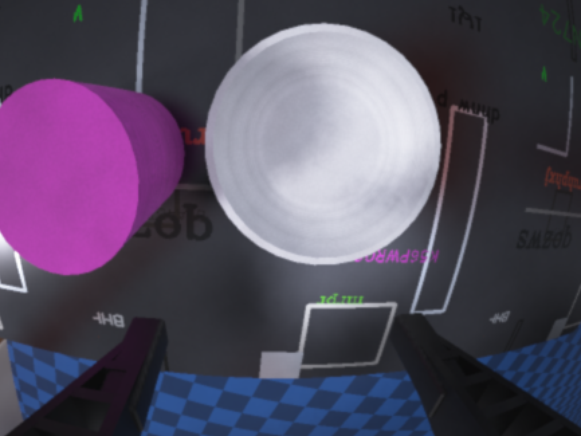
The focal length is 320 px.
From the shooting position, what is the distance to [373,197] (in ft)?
0.45

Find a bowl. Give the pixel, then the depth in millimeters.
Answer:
(322,144), 129 millimeters

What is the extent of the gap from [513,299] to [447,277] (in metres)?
0.07

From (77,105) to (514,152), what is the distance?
0.20 m

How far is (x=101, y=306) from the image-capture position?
0.474 ft

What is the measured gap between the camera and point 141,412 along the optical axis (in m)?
0.05

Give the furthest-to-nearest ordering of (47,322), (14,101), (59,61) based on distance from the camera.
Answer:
(47,322) → (59,61) → (14,101)

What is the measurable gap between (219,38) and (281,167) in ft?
0.20

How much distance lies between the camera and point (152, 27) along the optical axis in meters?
0.11

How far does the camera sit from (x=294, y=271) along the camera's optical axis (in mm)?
150

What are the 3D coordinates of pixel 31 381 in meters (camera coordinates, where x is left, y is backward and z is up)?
(0.187, -0.159, -0.125)

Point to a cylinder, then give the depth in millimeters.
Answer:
(77, 171), 68 millimeters

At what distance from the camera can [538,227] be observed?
0.539 feet

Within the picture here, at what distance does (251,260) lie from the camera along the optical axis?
146 mm

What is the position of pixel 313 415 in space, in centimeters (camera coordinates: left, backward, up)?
(-1.9, -18.8, -13.2)

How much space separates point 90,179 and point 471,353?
0.790 ft

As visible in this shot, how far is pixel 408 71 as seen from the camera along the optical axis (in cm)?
10.9

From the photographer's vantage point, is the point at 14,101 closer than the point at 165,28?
Yes
